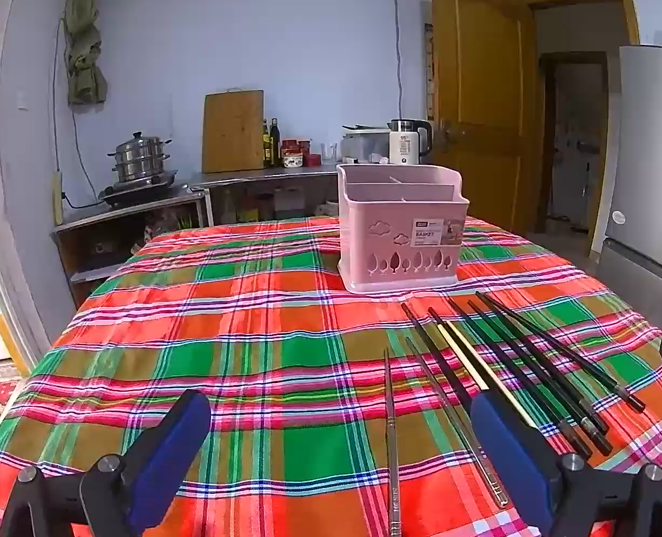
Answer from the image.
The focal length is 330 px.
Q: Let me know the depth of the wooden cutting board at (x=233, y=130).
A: about 1.59 m
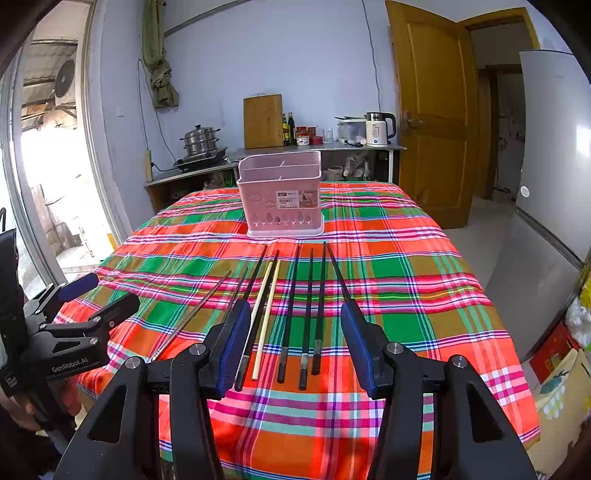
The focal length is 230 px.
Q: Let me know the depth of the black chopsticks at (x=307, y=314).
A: about 0.26 m
